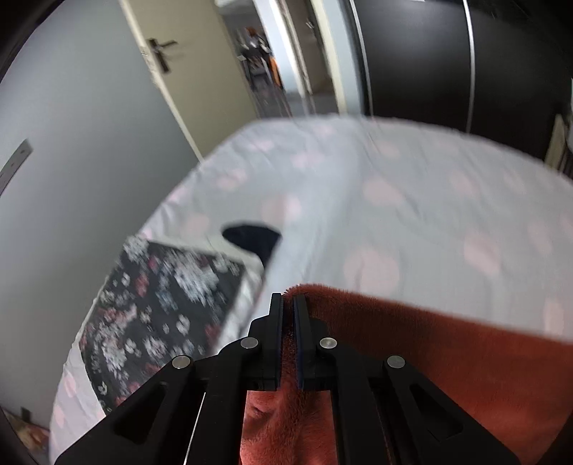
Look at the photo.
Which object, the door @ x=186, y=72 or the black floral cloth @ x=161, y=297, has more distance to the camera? the door
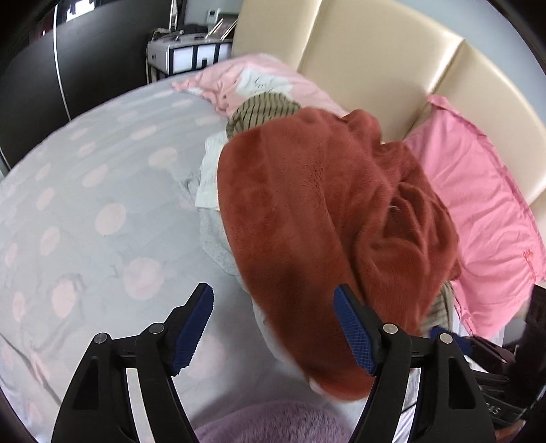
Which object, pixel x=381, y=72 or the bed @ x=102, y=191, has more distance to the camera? pixel x=381, y=72
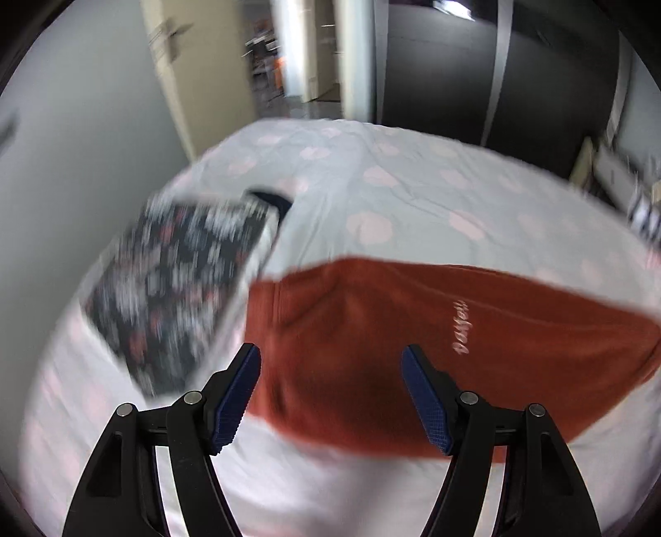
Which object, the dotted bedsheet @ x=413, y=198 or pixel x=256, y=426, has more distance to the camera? the dotted bedsheet @ x=413, y=198
